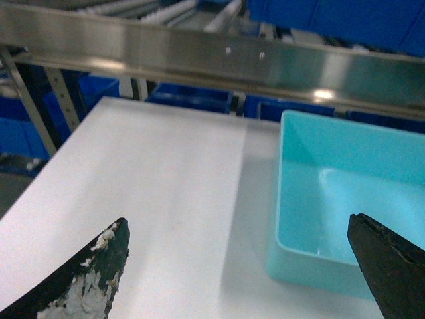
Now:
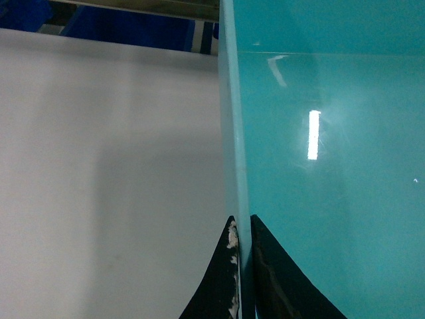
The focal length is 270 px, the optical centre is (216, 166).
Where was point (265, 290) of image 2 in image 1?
on the gripper
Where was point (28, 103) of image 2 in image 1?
[162, 139]
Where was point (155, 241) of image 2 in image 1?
[246, 222]
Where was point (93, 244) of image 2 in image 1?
[207, 220]
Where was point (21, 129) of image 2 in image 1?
[158, 153]
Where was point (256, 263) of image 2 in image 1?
on the gripper
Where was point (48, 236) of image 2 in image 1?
[179, 213]
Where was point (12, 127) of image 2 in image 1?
[153, 152]
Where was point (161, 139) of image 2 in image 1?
[245, 164]
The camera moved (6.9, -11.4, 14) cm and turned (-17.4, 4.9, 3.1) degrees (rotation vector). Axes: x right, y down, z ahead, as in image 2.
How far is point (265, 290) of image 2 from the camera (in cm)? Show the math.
Match in image 1: it moves with the camera, so can't triangulate
Depth by eye ≈ 7.7 cm
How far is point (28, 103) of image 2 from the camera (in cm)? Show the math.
Match in image 1: (162, 139)
Lens distortion: small
With the camera's turn undone = (162, 139) rotated by (17.4, -4.9, -3.1) degrees = (128, 53)
Disparity in x = 128 - 28 = 100 px
Pixels from centre = 128 - 216 = -88 px
Depth = (focal length · move right - pixels from centre · move ahead) / disparity = (270 · 6.9 - (-88) · 14) / 100 = (1863 - (-1232)) / 100 = 3095 / 100 = 30.9 cm
